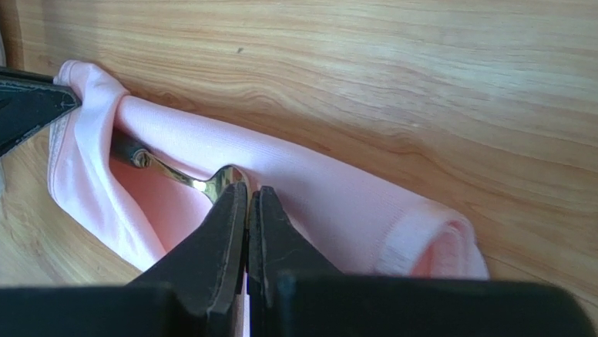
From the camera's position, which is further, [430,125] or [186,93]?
[186,93]

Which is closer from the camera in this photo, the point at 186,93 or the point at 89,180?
the point at 186,93

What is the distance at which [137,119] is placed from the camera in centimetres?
22.7

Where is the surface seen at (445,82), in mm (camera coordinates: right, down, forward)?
(38, -23, 134)

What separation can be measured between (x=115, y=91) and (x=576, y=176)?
20.3cm

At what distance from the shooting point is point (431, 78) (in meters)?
0.136

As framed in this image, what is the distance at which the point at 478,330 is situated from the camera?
0.110 feet

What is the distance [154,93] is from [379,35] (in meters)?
0.128

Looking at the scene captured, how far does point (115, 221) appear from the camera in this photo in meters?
0.250

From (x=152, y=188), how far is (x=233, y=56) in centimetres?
8.1

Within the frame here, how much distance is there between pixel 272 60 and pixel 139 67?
9.3 cm

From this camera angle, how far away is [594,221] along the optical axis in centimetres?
11.9

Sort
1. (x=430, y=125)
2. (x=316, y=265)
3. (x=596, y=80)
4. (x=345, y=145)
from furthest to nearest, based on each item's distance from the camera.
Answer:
(x=345, y=145), (x=430, y=125), (x=596, y=80), (x=316, y=265)

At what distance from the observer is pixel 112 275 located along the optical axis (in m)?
0.310

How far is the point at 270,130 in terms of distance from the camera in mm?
183

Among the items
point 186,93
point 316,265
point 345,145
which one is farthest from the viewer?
point 186,93

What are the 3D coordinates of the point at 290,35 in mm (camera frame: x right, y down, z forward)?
(-3, -45, 167)

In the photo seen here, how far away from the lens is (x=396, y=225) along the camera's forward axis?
0.144 metres

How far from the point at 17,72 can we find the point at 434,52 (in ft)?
0.745

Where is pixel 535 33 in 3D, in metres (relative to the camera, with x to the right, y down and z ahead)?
(0.053, -0.031, 0.117)

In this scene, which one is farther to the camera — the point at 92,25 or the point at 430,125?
the point at 92,25

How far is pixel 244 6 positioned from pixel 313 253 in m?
0.115

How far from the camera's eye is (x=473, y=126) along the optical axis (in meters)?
0.132
